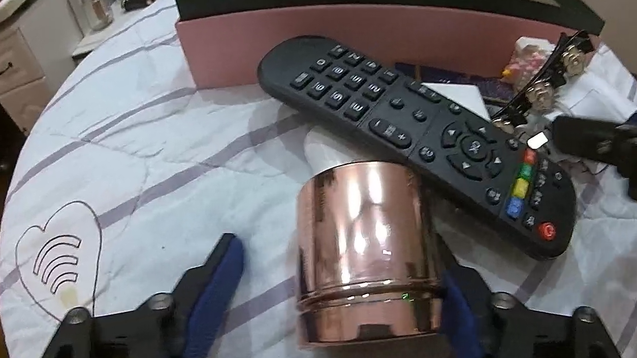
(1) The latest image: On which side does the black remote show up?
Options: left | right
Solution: right
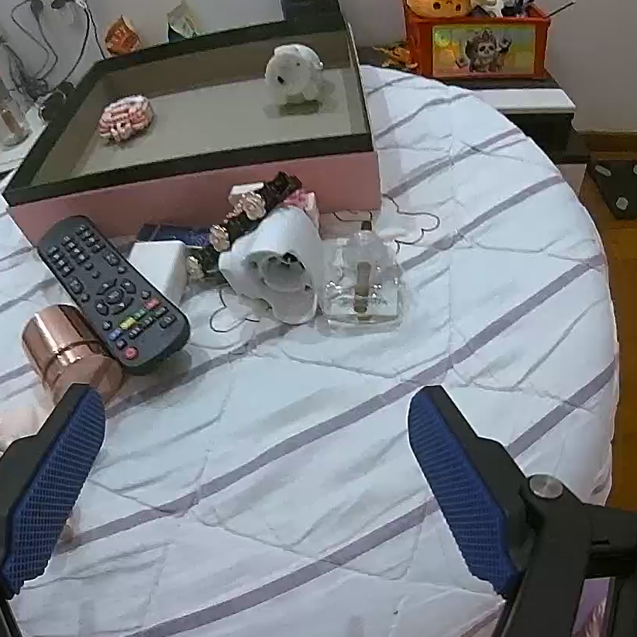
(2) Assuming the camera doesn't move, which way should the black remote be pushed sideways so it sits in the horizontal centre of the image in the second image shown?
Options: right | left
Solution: right
